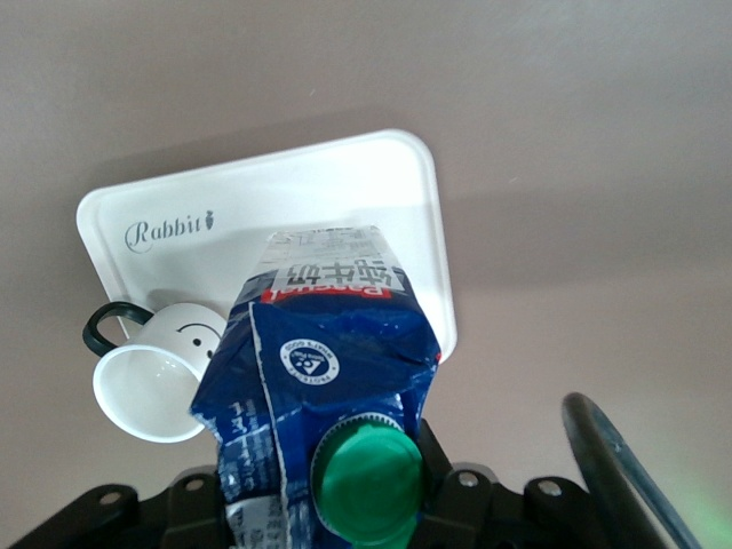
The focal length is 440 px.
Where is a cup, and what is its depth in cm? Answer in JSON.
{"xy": [149, 376], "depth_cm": 39.9}
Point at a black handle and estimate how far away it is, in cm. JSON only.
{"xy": [100, 345], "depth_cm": 35.2}
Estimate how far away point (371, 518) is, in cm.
12.2
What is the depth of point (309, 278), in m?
0.183
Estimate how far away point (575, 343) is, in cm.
41.8
